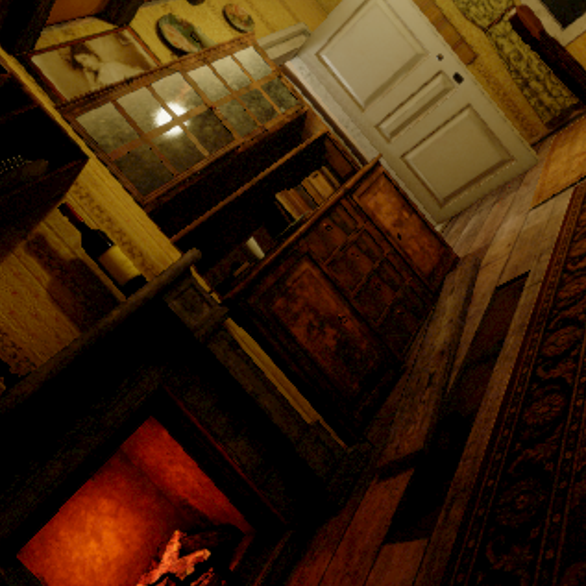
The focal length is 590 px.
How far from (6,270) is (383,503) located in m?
1.70

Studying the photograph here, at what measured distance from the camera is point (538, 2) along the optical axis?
4.80 metres

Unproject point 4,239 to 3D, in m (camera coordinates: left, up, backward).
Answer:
(1.13, 0.22, -2.35)

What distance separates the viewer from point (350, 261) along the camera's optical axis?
11.5 ft

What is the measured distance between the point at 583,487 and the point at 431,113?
3.92 metres

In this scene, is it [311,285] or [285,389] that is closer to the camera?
[285,389]

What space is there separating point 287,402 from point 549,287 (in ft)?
4.38

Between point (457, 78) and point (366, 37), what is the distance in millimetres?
857

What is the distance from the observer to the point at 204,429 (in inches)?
98.2

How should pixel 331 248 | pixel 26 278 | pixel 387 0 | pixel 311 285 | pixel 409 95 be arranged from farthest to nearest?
pixel 409 95 → pixel 387 0 → pixel 331 248 → pixel 311 285 → pixel 26 278

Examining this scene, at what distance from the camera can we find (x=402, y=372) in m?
3.29

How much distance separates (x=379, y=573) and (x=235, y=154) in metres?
2.36

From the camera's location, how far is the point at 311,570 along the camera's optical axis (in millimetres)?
2348

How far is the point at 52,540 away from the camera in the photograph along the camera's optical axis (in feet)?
8.33

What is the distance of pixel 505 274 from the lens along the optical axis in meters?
3.34

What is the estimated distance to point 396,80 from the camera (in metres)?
4.95

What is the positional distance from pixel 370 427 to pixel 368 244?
46.2 inches

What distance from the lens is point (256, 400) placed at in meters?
2.59

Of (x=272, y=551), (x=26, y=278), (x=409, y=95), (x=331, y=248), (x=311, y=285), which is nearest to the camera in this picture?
(x=26, y=278)

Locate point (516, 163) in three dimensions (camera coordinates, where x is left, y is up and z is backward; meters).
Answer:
(-1.88, 1.10, -4.81)

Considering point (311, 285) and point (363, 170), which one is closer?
point (311, 285)

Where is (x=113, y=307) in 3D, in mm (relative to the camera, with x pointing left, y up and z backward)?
(744, -50, -2516)

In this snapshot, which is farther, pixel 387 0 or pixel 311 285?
pixel 387 0
